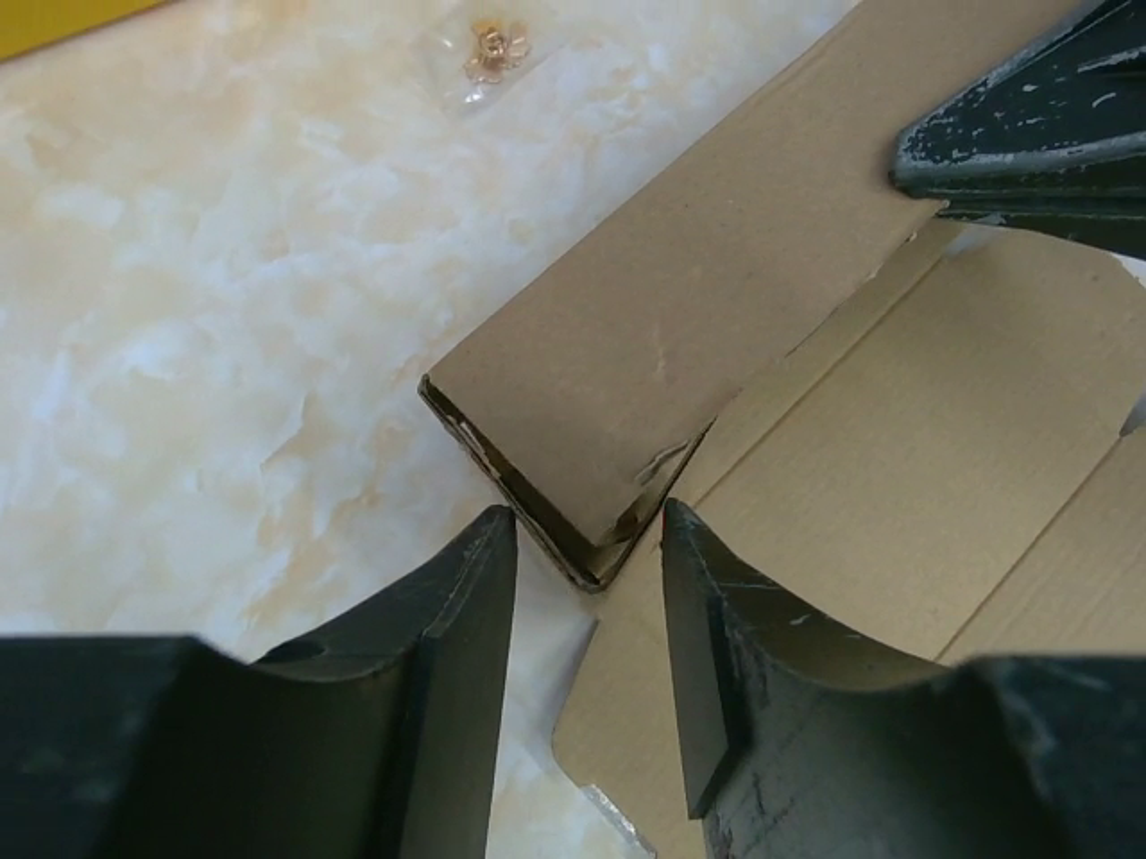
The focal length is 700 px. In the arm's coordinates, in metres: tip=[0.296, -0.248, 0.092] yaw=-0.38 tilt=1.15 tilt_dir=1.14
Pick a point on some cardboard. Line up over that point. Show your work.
Cardboard: at (582, 394)
Going straight down, the gripper lands at: (586, 520)
Error right in the picture ~ -0.004 m
Error up in the picture ~ 0.020 m
Picture right, in the arm's axes = (cos(yaw), sin(yaw)) = (cos(-0.38), sin(-0.38)) = (0.929, -0.371)
Picture up, in the arm's axes = (-sin(yaw), cos(yaw)) = (0.371, 0.929)
Move = error right * picture right + error up * picture up = -0.004 * (0.929, -0.371) + 0.020 * (0.371, 0.929) = (0.004, 0.020) m
Target = tip + move = (0.296, -0.248) + (0.004, 0.020) = (0.300, -0.228) m
Distance to move = sqrt(0.004**2 + 0.020**2) = 0.02040 m
Already lined up (within 0.02 m)? 0.02040 >= 0.02, so no
